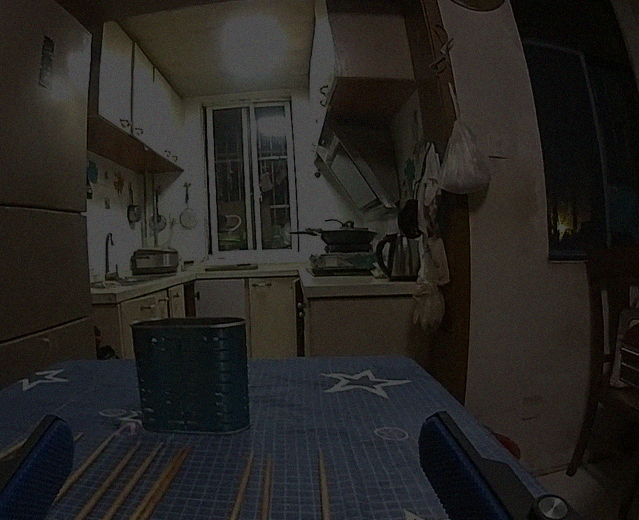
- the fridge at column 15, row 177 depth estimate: 90cm
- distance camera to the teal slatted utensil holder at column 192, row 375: 49cm
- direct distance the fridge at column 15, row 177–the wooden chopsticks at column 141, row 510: 97cm
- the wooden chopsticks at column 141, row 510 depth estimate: 30cm
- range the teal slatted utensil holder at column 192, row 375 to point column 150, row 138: 247cm
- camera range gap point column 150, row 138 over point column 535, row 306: 108cm
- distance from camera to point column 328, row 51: 181cm
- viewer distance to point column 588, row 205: 160cm
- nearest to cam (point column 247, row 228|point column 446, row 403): Point column 446, row 403
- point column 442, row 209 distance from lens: 154cm
